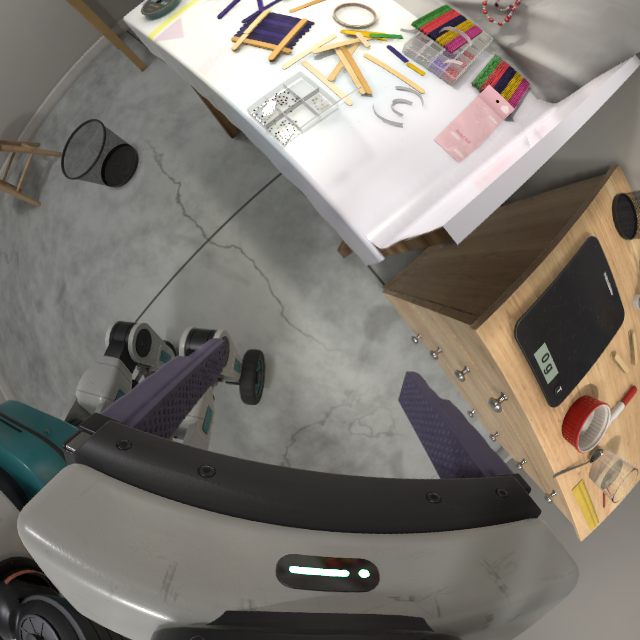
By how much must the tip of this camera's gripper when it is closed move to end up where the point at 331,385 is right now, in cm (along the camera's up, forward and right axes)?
(-22.9, 98.2, 5.1)

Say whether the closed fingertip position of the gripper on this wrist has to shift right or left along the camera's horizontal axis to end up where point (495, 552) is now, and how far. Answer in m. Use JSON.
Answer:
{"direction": "right", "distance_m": 0.043}

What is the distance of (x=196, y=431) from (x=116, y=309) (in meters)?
0.94

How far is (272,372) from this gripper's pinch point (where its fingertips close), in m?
1.01

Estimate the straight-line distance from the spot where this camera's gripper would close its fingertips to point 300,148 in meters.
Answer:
0.31

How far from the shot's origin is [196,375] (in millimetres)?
147

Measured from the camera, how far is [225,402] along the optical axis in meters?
1.21

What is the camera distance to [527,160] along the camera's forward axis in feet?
0.50

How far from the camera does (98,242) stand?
1103 mm

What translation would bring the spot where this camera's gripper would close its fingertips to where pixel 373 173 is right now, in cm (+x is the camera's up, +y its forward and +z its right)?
(23.3, 15.8, 7.6)

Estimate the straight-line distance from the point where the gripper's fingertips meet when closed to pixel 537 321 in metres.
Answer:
0.30

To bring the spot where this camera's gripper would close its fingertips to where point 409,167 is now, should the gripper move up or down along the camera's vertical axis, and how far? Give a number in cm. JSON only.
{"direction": "up", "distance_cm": 24.6}

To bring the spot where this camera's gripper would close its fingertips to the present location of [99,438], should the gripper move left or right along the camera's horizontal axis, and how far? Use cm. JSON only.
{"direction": "left", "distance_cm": 5.5}

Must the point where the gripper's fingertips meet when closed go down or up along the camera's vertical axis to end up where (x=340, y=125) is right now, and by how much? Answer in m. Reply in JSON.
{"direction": "up", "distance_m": 0.306}

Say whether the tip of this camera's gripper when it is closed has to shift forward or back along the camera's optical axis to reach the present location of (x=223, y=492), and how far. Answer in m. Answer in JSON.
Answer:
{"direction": "back", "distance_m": 0.148}

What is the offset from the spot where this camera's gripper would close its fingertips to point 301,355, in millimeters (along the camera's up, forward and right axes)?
(-103, 964, -69)

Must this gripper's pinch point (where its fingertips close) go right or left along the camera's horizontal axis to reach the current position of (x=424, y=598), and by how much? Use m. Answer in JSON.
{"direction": "right", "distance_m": 0.023}

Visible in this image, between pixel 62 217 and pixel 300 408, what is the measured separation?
155.8cm

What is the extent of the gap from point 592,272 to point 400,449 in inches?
44.99

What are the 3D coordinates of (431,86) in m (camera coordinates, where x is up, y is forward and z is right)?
(0.357, 0.335, 0.171)
